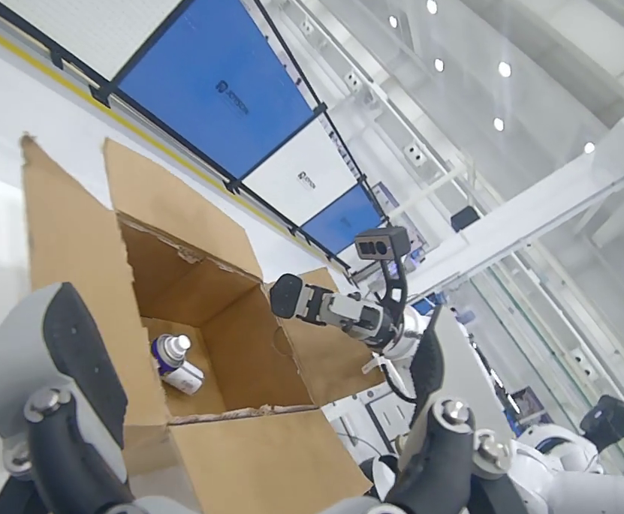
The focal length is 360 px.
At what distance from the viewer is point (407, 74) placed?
22.607 feet

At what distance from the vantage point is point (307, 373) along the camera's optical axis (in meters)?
0.546

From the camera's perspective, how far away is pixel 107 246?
1.021 feet

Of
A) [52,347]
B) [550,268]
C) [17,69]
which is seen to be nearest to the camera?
[52,347]

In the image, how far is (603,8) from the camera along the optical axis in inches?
170.76

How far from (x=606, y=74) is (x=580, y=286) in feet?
10.525

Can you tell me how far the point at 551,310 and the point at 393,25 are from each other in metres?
5.572

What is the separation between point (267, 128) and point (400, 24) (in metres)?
5.046

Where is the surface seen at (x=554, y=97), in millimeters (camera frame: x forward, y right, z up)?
(5028, 3046, 2015)

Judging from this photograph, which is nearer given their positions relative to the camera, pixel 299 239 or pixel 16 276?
pixel 16 276

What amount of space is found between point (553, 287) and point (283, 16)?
650.3cm

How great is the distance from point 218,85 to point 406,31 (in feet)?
17.760

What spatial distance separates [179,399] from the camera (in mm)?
485

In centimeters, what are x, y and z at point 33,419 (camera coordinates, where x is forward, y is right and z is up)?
(6.5, -6.0, -3.5)

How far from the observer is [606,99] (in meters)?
4.527

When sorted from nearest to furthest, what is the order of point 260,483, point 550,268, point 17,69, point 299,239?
point 260,483 → point 17,69 → point 299,239 → point 550,268

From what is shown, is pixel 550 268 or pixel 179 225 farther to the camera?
pixel 550 268

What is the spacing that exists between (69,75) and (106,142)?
2268 millimetres

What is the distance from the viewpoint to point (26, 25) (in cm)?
174.7

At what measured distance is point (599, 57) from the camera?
170.92 inches

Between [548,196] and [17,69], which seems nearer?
[17,69]

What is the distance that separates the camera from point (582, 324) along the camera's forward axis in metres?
5.921

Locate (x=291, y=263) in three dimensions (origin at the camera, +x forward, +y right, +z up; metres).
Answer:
(3.862, -0.210, -0.064)
